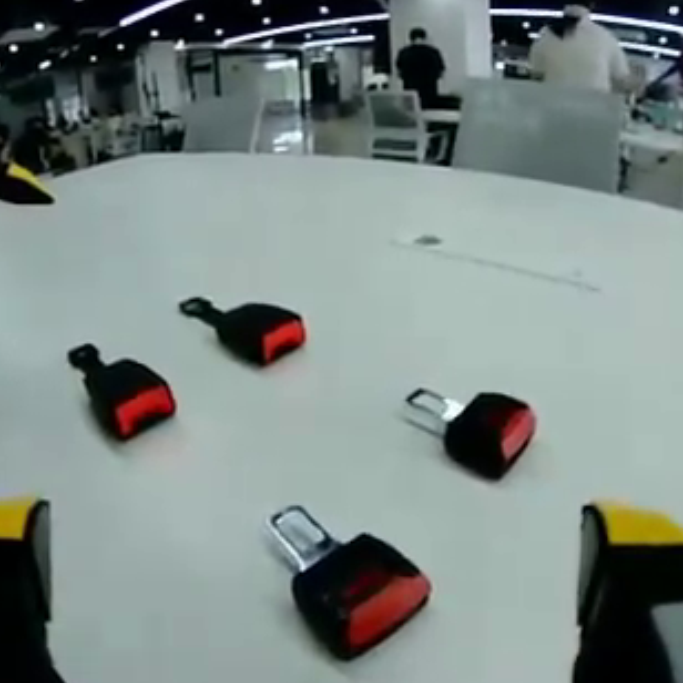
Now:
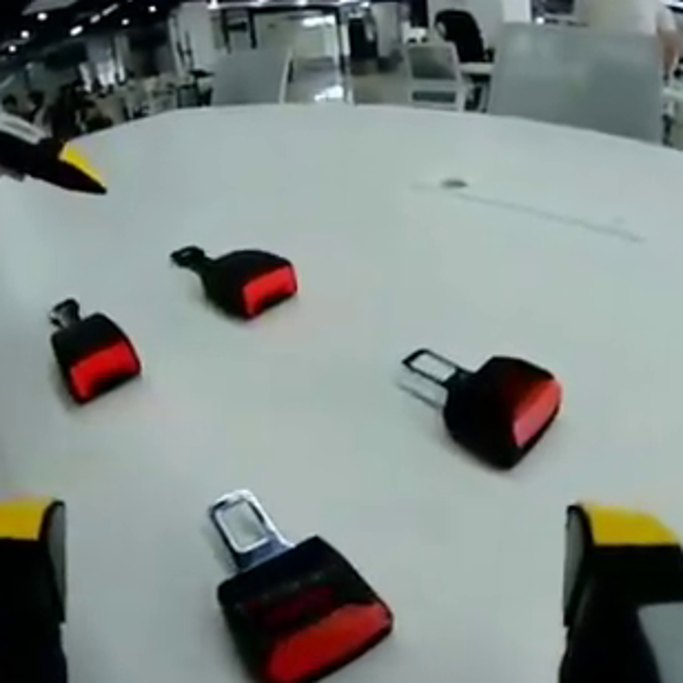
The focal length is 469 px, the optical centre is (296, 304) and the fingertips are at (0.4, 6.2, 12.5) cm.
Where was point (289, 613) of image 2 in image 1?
[355, 589]
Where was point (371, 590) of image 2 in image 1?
[415, 568]
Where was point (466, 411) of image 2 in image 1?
[462, 437]
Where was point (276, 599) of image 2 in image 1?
[342, 580]
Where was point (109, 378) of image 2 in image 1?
[148, 417]
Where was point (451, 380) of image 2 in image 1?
[447, 413]
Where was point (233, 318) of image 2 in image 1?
[250, 364]
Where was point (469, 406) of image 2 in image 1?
[464, 434]
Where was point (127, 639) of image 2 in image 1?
[206, 631]
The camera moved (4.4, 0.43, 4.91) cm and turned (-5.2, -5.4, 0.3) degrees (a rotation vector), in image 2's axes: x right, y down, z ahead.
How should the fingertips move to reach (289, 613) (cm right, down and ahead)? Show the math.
In image 1: (355, 589)
Lens distortion: too large to triangulate
Depth ≈ 12.8 cm
Right of the camera ≈ -0.2 cm
Down from the camera ≈ 10.0 cm
From the fingertips = (right, down, depth) − fingertips = (-0.2, 10.0, 12.8) − (0.4, 6.2, 12.5) = (-0.6, 3.8, 0.3) cm
Is that point where the fingertips would close? no
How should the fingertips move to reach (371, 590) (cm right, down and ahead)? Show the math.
In image 1: (415, 568)
Lens distortion: too large to triangulate
Depth ≈ 13.3 cm
Right of the camera ≈ 2.5 cm
Down from the camera ≈ 9.5 cm
From the fingertips = (right, down, depth) − fingertips = (2.5, 9.5, 13.3) − (0.4, 6.2, 12.5) = (2.1, 3.3, 0.8) cm
Is that point where the fingertips would close? no
